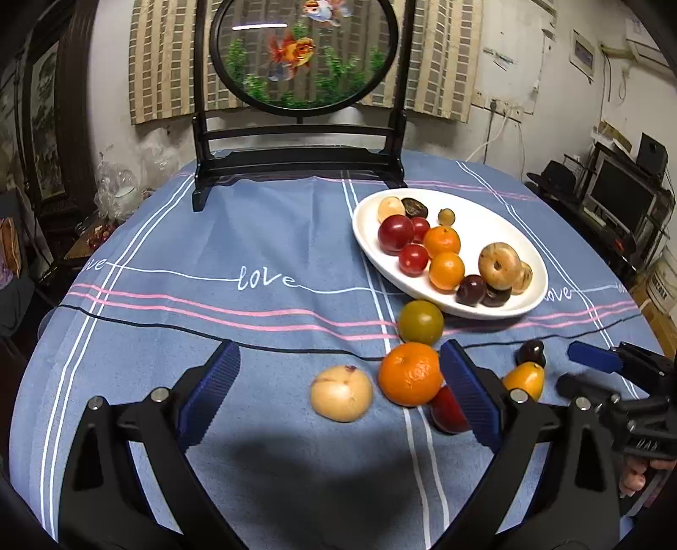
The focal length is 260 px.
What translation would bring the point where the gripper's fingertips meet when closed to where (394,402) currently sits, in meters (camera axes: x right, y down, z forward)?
(0.038, 0.056, 0.026)

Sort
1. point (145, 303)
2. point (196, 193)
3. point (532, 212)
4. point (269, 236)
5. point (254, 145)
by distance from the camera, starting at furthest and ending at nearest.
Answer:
point (254, 145) → point (532, 212) → point (196, 193) → point (269, 236) → point (145, 303)

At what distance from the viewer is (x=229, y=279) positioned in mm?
245

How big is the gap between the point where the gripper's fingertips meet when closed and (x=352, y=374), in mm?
44

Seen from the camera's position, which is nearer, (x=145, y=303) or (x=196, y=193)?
(x=145, y=303)

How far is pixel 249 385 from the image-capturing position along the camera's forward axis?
0.166 metres

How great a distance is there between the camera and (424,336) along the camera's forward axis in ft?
0.617

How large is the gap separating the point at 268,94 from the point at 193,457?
1.496 feet

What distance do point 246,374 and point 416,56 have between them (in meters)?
1.100

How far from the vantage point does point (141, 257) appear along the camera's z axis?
0.248 metres

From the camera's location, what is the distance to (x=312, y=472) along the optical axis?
4.91 inches

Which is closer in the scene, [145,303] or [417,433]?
[417,433]

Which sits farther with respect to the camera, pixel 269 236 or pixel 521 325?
pixel 269 236

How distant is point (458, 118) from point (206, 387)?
3.659 ft

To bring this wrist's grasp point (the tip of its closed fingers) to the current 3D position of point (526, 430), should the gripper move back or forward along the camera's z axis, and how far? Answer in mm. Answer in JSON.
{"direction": "back", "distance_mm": 83}

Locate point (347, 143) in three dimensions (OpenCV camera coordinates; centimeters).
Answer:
(3.9, -52.6, 101.2)

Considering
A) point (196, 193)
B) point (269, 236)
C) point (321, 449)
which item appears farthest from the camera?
point (196, 193)

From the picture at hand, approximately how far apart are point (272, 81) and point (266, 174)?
178 millimetres

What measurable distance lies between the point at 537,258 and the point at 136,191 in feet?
4.584

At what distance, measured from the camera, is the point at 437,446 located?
0.140m

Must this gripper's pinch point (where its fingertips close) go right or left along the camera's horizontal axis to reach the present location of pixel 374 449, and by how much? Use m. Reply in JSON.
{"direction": "right", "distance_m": 0.024}

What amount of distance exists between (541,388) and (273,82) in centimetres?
49.9

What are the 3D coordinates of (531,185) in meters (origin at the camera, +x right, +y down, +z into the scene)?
(1.067, -0.459, 1.091)

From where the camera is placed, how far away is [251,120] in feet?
2.963

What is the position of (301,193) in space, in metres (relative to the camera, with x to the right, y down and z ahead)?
(-0.058, -0.118, 0.394)

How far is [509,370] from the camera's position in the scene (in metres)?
0.184

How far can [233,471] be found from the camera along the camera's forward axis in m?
0.116
